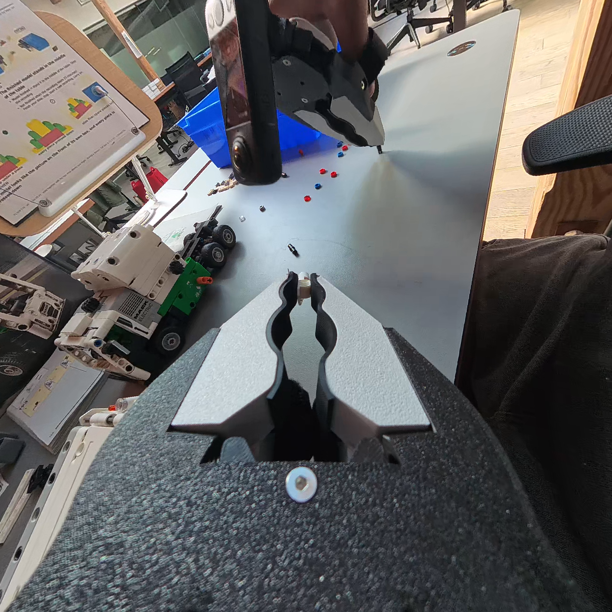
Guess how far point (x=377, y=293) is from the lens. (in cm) That's 19.7 centimeters.
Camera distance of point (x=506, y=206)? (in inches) That's 41.5 inches.
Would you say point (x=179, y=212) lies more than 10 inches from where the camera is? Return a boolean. True
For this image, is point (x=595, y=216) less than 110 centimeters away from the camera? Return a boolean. True
